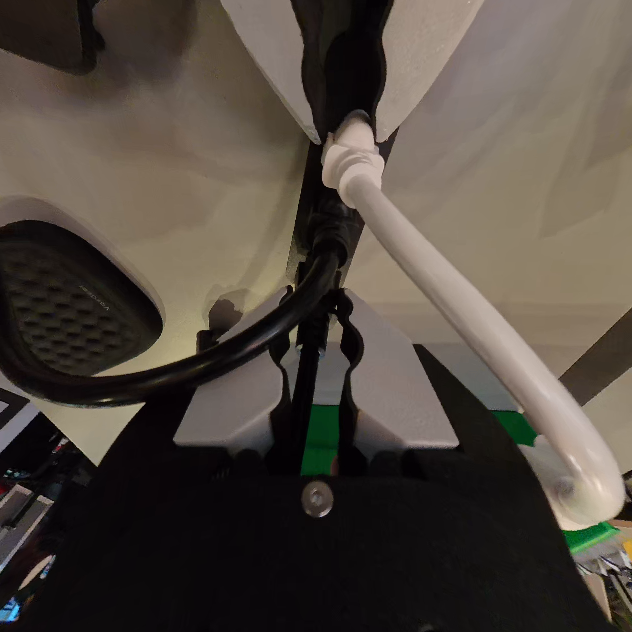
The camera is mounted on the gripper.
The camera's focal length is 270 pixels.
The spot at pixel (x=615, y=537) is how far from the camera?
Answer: 152.9 centimeters
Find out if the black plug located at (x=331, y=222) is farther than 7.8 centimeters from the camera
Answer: Yes
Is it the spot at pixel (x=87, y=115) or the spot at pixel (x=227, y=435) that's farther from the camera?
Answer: The spot at pixel (x=87, y=115)
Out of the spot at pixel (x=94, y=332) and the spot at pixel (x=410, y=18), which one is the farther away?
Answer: The spot at pixel (x=94, y=332)
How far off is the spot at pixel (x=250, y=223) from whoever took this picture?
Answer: 17.5 centimeters
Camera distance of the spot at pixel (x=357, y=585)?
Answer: 4.0 centimeters
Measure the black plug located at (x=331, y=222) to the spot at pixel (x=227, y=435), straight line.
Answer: 8.5 centimeters
